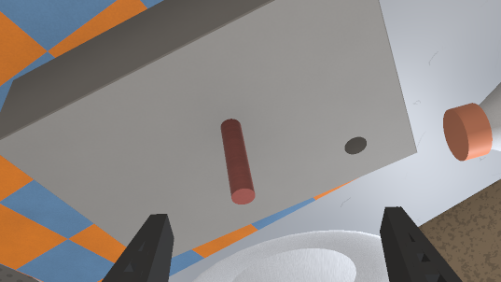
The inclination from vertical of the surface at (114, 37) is 0°.
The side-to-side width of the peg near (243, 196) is 1 centimeter.
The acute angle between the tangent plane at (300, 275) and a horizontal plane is 0°.
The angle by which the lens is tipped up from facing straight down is 42°.
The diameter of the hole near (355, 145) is 1 centimeter.
